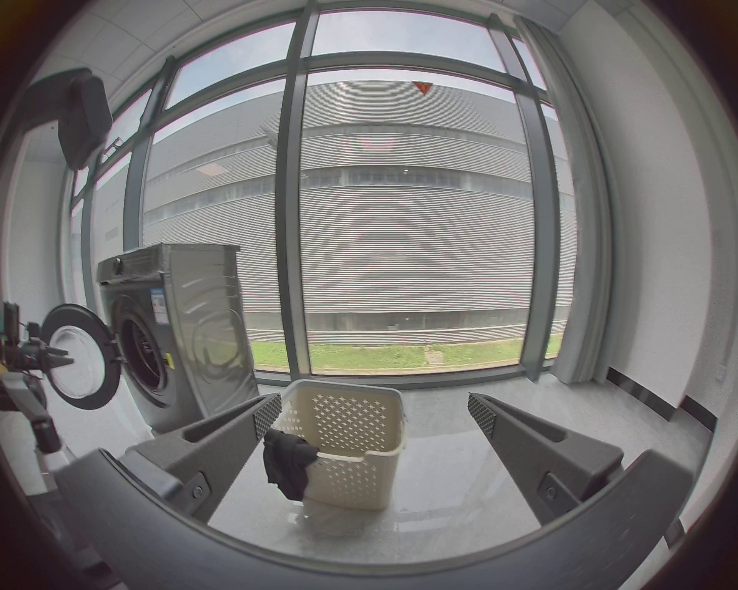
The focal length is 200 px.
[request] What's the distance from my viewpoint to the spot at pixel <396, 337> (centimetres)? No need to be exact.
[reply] 112
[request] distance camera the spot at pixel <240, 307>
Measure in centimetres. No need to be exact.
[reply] 80
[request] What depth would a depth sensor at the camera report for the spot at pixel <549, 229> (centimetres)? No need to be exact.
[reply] 86
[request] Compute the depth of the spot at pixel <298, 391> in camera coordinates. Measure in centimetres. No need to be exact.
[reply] 63
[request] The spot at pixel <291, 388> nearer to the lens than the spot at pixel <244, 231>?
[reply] Yes.
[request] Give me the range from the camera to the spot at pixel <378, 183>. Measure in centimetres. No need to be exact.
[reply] 94
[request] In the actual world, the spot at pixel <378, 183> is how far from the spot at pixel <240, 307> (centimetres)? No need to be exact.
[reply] 89
